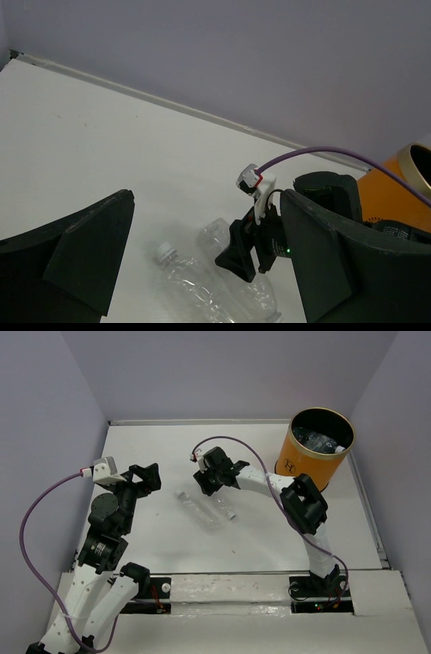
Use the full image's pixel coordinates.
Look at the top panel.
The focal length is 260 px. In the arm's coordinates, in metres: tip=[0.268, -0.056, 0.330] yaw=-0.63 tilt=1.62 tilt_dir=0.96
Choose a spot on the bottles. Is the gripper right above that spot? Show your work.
Bottles: pixel (219, 239)
Going straight down, the gripper lands at: (118, 316)
Gap right in the picture ≈ 0.156 m
Gap up in the picture ≈ 0.148 m
Picture right, in the arm's axes = (cos(yaw), sin(yaw)) = (cos(-0.63), sin(-0.63)) = (0.808, -0.589)
Picture up, in the arm's axes = (-sin(yaw), cos(yaw)) = (0.589, 0.808)
Move = gap right × picture right + gap up × picture up = 0.156 × (0.808, -0.589) + 0.148 × (0.589, 0.808) = (0.213, 0.028) m
New position = tip + move = (0.268, -0.056) + (0.213, 0.028) = (0.481, -0.028) m
Distance to move = √(0.213² + 0.028²) = 0.215 m
Lined up (within 0.02 m)? 0.215 ≥ 0.02, so no
